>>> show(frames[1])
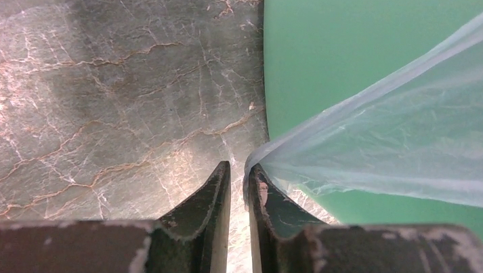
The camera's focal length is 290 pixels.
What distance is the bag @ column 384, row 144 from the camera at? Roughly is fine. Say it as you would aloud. Five inches
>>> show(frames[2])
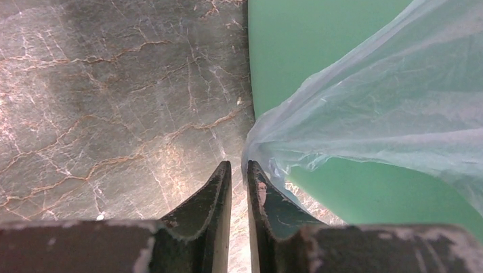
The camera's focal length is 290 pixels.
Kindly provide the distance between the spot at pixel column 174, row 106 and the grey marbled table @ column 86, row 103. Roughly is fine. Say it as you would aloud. Two inches
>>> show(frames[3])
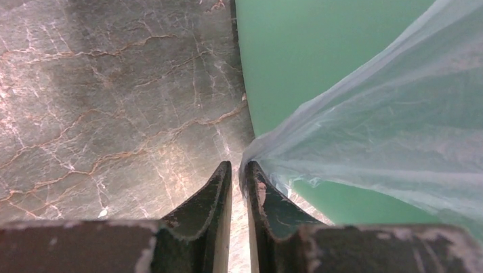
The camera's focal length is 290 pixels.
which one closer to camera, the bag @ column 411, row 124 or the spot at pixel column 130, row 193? The bag @ column 411, row 124
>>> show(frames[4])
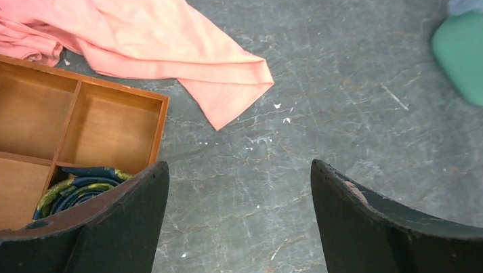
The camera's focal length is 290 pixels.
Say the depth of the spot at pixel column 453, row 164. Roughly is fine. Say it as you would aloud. Twenty inches
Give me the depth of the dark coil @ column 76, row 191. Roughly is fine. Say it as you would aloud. Ten inches
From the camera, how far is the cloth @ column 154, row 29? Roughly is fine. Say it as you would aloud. Fourteen inches
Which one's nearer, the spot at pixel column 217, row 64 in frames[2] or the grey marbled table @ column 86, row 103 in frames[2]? The grey marbled table @ column 86, row 103 in frames[2]
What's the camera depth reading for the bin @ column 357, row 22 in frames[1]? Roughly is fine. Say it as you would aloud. Five inches
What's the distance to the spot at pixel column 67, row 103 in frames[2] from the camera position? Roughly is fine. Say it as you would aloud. Five inches
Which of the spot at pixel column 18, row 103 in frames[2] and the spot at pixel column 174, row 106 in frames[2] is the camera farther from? The spot at pixel column 174, row 106 in frames[2]
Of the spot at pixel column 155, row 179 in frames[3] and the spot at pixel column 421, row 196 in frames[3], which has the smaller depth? The spot at pixel column 421, row 196 in frames[3]
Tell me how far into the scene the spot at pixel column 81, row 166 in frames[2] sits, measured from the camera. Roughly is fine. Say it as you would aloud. Six inches
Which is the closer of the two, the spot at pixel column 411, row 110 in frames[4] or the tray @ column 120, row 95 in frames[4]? The tray @ column 120, row 95 in frames[4]
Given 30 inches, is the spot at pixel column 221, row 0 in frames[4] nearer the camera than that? Yep
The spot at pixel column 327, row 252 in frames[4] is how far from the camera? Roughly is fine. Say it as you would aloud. Five inches
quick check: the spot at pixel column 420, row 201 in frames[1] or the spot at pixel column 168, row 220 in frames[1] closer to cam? The spot at pixel column 168, row 220 in frames[1]
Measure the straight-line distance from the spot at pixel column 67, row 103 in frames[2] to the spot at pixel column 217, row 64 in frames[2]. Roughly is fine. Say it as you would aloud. Three inches
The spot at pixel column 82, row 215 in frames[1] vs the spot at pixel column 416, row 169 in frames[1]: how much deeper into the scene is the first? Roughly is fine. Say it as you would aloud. One inch
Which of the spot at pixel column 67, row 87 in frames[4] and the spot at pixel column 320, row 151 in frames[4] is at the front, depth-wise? The spot at pixel column 67, row 87 in frames[4]
